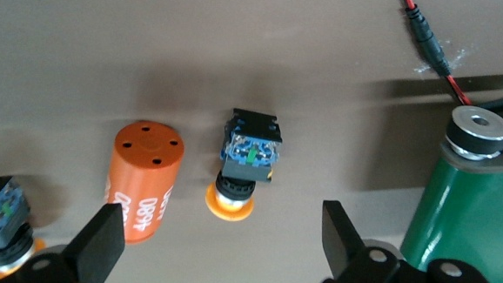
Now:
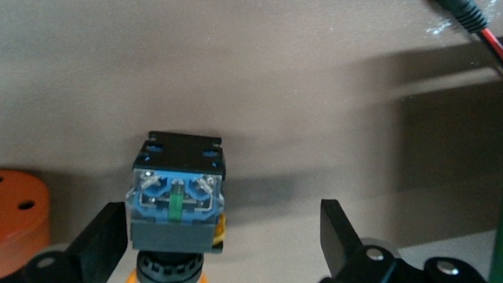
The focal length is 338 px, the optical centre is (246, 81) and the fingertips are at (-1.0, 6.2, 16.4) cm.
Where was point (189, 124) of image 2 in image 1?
[257, 106]
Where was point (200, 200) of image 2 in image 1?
[266, 154]
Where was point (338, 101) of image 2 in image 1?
[351, 103]
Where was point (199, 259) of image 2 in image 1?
[254, 184]
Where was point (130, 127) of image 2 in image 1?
[223, 104]
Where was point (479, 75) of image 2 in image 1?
[441, 97]
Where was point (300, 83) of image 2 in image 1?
[331, 90]
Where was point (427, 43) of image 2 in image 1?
[413, 76]
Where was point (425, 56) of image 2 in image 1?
[410, 83]
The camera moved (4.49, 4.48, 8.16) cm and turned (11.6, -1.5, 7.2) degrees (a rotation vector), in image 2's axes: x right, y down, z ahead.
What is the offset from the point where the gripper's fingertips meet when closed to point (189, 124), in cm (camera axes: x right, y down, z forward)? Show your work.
Match in image 1: (257, 106)
Lens distortion: small
With the camera's turn undone = (257, 106) rotated by (-11.6, 1.5, -7.2) degrees = (274, 174)
Disparity in x = 274 - 189 = 85 px
Pixels from centre = 274 - 246 = 28 px
Depth = (focal length · move right - pixels from centre · move ahead) / disparity = (338 · 4.49 - 28 · 8.16) / 85 = (1517.62 - 228.48) / 85 = 1289.14 / 85 = 15.2 cm
Right of the camera = (x - centre x) · depth / focal length = (189 - 246) · 15.2 / 338 = -2.6 cm
Down from the camera = (y - centre y) · depth / focal length = (124 - 81) · 15.2 / 338 = 1.9 cm
Offset = (right, down, depth) - fingertips = (-2.6, 1.9, 15.2) - (-1.0, 6.2, 16.4) = (-1.6, -4.3, -1.2) cm
Would the fingertips close on that exact spot? no
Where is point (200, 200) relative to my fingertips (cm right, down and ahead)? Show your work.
Match in image 1: (266, 154)
Lens distortion: small
With the camera's turn undone = (266, 154) rotated by (-11.6, 1.5, -7.2) degrees = (291, 226)
Disparity in x = 291 - 200 = 91 px
Pixels from centre = 291 - 246 = 45 px
Depth = (focal length · move right - pixels from centre · move ahead) / disparity = (338 · 4.49 - 45 · 8.16) / 91 = (1517.62 - 367.2) / 91 = 1150.42 / 91 = 12.6 cm
Right of the camera = (x - centre x) · depth / focal length = (200 - 246) · 12.6 / 338 = -1.7 cm
Down from the camera = (y - centre y) · depth / focal length = (200 - 81) · 12.6 / 338 = 4.4 cm
Offset = (right, down, depth) - fingertips = (-1.7, 4.4, 12.6) - (-1.0, 6.2, 16.4) = (-0.7, -1.8, -3.8) cm
Would the fingertips close on that exact spot? no
